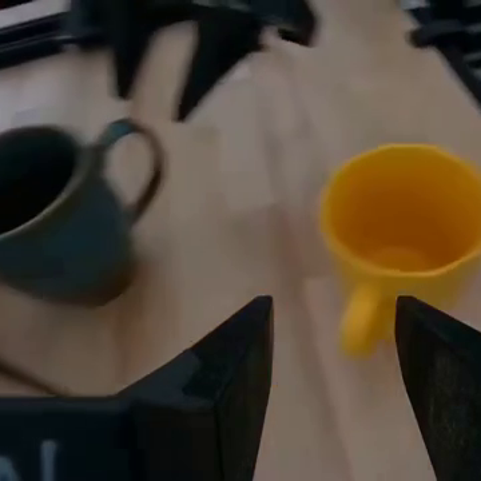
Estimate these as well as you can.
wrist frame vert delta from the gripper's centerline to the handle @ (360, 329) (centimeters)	down 5.3
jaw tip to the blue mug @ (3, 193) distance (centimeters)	28.7
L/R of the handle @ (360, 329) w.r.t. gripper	right
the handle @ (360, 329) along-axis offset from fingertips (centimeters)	8.3
